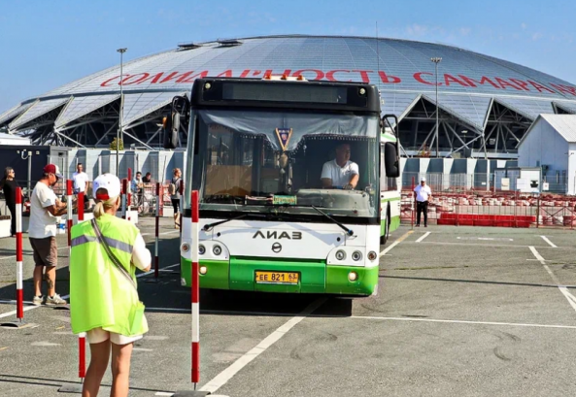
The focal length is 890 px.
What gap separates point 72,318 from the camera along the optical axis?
5598 mm

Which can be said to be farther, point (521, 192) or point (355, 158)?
point (521, 192)

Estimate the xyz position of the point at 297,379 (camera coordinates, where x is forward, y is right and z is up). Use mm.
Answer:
(7573, 82, -1534)

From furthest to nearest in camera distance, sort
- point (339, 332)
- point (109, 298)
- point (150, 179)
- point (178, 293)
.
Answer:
point (150, 179)
point (178, 293)
point (339, 332)
point (109, 298)

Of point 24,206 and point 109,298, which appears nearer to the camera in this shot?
point 109,298

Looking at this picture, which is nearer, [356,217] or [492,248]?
[356,217]

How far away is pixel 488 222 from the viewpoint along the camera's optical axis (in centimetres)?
3465

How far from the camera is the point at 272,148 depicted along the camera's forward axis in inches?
441

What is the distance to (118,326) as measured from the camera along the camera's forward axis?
5.46 metres

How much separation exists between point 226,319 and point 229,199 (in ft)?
4.88

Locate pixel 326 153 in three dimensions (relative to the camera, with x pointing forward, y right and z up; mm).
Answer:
(11166, 490, 564)

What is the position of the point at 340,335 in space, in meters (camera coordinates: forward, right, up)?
(9.93, 0.58, -1.53)

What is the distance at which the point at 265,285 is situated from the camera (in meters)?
11.0

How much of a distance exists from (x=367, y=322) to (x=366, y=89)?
2.98 meters

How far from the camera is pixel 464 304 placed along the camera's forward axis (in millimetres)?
12619

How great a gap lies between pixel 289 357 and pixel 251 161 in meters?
3.27

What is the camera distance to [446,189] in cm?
5123

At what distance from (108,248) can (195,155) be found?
5.72 m

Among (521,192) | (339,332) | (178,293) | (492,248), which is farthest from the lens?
(521,192)

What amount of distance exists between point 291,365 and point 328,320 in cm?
287

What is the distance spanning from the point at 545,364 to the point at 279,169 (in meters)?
4.18

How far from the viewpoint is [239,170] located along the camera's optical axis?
36.5 ft

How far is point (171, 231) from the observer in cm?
2817
